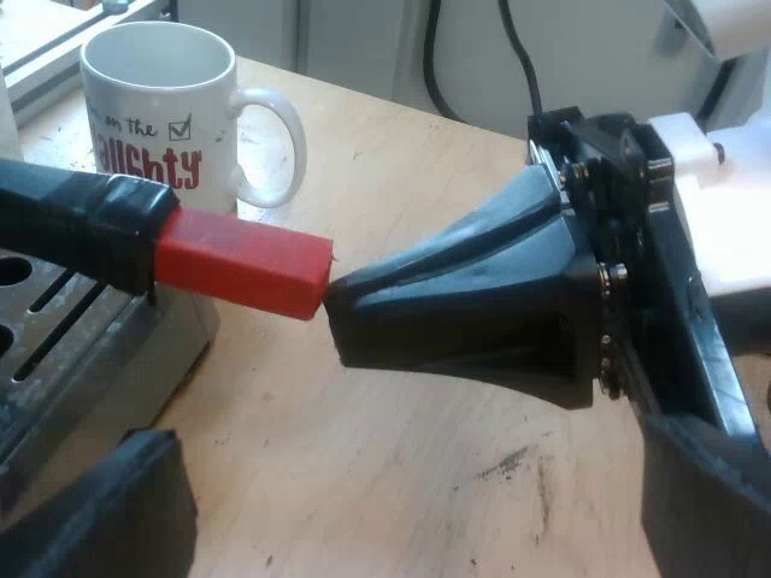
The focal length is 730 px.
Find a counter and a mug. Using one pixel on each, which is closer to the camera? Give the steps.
Counter: at (482, 517), depth ≈ 32.7 cm
Mug: at (162, 113), depth ≈ 37.9 cm
Depths: 32.7 < 37.9
Closer to the camera: counter
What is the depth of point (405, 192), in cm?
50.4
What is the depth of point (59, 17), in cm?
61.0
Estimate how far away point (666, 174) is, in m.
0.176
